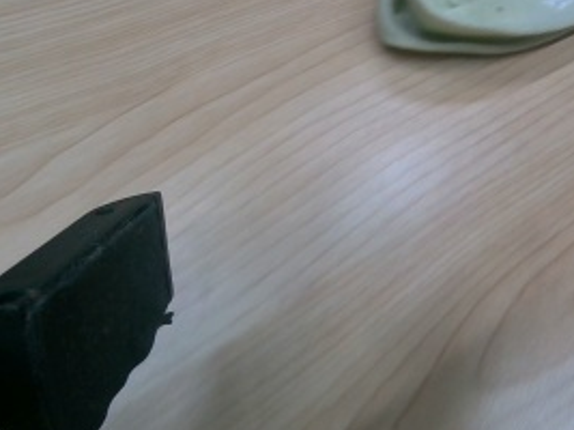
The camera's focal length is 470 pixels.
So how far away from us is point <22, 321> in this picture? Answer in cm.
Somewhere near 5.9 cm.

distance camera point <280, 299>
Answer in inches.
About 5.1 in.

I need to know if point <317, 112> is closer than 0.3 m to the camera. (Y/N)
Y

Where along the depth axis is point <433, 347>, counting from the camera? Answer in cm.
12.1 cm, roughly.

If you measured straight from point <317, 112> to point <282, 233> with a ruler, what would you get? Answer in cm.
That's roughly 4.7 cm.

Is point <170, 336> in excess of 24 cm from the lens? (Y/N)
N

